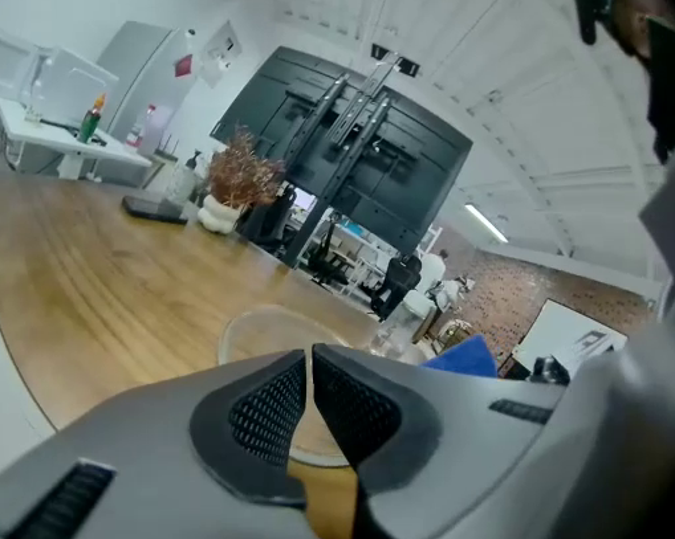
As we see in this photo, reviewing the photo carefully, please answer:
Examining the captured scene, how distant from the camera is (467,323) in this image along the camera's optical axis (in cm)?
398.7

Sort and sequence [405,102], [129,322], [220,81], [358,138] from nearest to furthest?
[129,322]
[358,138]
[405,102]
[220,81]

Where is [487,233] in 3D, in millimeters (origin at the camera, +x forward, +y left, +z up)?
(3994, -3375, 738)

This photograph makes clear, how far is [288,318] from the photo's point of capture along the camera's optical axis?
324mm

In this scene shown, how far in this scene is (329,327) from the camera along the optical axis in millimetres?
421

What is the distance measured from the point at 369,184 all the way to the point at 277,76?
0.77m

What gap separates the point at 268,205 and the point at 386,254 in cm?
286.6

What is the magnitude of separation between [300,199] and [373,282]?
198.2 centimetres

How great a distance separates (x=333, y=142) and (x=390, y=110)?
14.27 inches

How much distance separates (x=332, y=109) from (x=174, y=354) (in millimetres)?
964

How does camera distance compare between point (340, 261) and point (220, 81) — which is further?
point (340, 261)

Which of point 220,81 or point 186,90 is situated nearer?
point 186,90

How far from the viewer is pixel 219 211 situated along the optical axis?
45.4cm

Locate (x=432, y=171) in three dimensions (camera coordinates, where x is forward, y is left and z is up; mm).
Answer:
(840, -455, 446)

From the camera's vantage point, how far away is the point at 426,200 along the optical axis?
0.86m

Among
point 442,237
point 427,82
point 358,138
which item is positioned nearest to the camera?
point 358,138

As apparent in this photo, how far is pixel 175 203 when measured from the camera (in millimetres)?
440

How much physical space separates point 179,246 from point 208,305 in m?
0.16

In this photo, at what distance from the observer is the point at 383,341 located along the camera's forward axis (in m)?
0.41

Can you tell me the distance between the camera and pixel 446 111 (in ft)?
5.73

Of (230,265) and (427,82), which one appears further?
(427,82)

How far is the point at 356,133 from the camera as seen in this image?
745 mm

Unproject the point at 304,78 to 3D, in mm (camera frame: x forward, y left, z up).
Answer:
(737, 136, 949)
